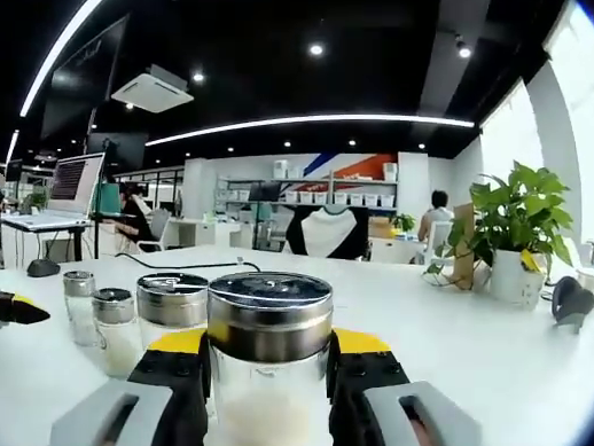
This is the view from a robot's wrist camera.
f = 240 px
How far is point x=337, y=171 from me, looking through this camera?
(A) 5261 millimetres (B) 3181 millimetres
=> (A) 5261 millimetres
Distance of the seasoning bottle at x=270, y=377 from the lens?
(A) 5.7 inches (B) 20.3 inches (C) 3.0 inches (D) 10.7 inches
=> (C) 3.0 inches
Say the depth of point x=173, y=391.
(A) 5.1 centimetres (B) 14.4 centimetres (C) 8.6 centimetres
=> (A) 5.1 centimetres
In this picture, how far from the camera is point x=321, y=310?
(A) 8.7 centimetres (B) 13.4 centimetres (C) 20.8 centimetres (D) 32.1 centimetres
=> (A) 8.7 centimetres
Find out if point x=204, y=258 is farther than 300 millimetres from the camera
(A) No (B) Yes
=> (B) Yes
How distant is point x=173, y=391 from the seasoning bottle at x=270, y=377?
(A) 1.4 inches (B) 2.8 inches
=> (A) 1.4 inches
